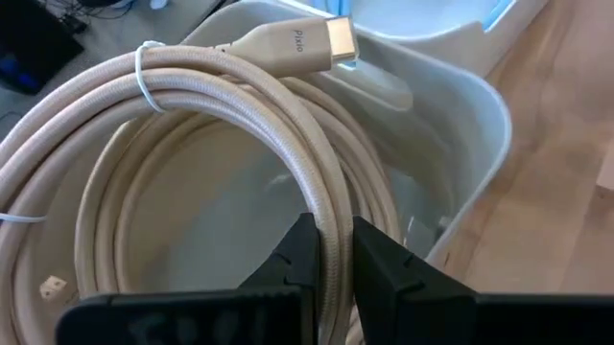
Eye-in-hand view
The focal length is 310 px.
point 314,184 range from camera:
9.0 cm
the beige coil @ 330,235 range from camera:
8.9 cm
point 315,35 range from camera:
11.3 cm
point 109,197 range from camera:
13.3 cm
